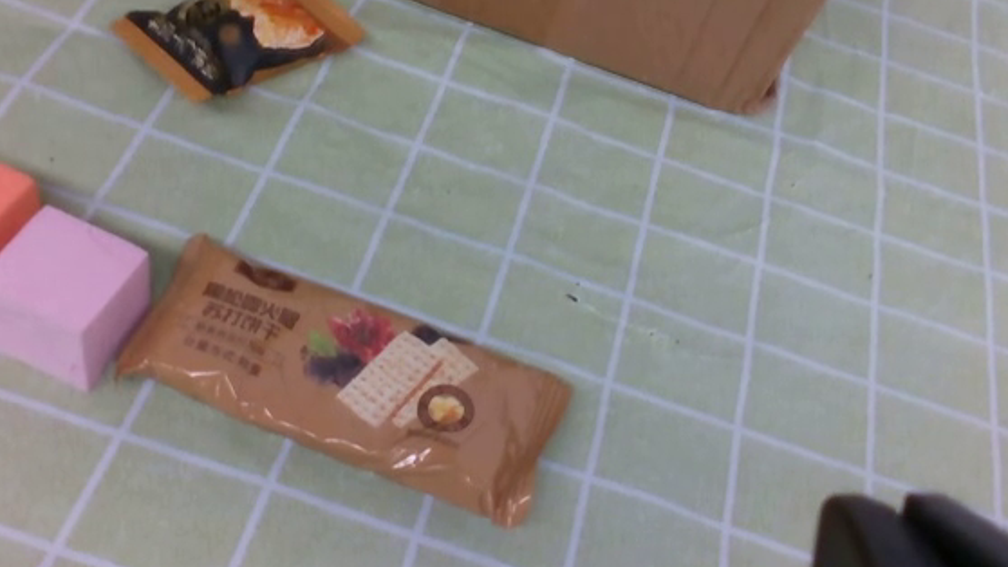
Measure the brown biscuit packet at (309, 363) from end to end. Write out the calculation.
Real size ≈ 13.1 cm
Edges: (157, 304), (541, 454)
Size in pixels = sqrt((541 - 157)^2 + (454 - 304)^2) = 412 px
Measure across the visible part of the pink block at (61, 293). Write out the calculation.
Real size ≈ 4.7 cm
Edges: (30, 364), (93, 225)
Size in pixels = sqrt((93 - 30)^2 + (364 - 225)^2) = 153 px
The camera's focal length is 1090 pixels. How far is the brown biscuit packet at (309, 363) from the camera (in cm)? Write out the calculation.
Distance = focal length * real size / size in pixels = 1090 * 13.1 / 412 = 34.7 cm
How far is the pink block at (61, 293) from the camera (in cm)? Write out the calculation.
Distance = focal length * real size / size in pixels = 1090 * 4.7 / 153 = 33.5 cm
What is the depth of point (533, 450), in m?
0.347
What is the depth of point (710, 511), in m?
0.364
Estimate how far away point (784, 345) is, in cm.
41.4
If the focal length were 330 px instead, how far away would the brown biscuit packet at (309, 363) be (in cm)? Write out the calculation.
Distance = focal length * real size / size in pixels = 330 * 13.1 / 412 = 10.5 cm
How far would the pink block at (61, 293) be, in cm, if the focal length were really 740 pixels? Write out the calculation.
Distance = focal length * real size / size in pixels = 740 * 4.7 / 153 = 22.7 cm
